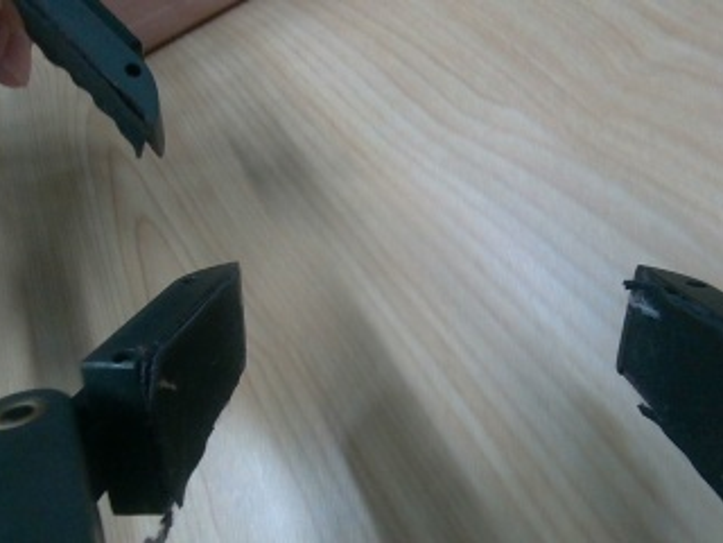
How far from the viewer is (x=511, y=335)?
5.01 inches

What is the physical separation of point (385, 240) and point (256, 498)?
0.262 ft

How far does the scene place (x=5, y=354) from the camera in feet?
0.55

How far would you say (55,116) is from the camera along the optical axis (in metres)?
0.24

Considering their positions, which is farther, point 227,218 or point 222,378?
point 227,218

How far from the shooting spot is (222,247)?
168 mm

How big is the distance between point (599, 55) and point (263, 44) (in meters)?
0.14

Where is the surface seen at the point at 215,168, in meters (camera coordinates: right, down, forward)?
(-0.055, -0.039, 0.190)

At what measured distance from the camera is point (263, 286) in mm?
156

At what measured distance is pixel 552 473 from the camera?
0.11 metres

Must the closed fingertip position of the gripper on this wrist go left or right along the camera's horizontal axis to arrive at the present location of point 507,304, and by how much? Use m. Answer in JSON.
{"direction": "right", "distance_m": 0.026}

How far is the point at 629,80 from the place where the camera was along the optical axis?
163mm

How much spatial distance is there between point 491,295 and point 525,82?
8.7 cm

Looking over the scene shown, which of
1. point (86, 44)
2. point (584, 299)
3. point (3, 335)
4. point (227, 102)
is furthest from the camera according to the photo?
point (227, 102)

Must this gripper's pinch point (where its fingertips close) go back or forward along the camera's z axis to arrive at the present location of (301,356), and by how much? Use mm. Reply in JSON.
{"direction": "forward", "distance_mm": 28}

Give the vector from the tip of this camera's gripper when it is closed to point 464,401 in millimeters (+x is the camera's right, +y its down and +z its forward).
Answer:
(12, 26, 10)

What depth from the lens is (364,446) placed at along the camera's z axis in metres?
0.12

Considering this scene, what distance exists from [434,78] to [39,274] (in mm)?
164

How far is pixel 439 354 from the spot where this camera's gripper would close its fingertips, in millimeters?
25

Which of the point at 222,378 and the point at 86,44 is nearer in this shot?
the point at 222,378

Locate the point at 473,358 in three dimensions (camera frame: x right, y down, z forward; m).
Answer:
(0.029, 0.023, 0.127)

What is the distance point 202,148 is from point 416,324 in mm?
119

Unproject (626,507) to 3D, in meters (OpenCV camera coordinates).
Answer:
(0.057, 0.050, 0.101)

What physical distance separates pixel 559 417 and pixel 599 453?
11 mm

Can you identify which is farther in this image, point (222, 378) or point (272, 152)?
point (272, 152)

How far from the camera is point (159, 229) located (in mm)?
181

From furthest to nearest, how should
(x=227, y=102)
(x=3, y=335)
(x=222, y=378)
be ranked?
(x=227, y=102), (x=3, y=335), (x=222, y=378)
